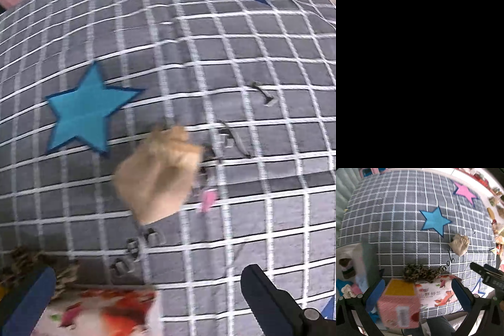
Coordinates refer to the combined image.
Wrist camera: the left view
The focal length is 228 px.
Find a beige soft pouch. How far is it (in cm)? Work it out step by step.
Position in the image: (158, 173)
Opposite edges: (128, 208), (193, 143)
Span in pixels = √((193 − 128)² + (208 − 143)²) = 92 px
True span ≈ 7.6 cm
Distance = focal length × true span ÷ span in pixels = 228 × 7.6 ÷ 92 = 18.8 cm
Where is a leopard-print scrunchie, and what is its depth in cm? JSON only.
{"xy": [20, 262], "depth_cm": 20.6}
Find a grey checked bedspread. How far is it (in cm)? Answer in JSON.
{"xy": [274, 155], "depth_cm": 19.5}
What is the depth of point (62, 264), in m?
0.246
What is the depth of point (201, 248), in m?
0.211
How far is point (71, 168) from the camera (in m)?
0.246
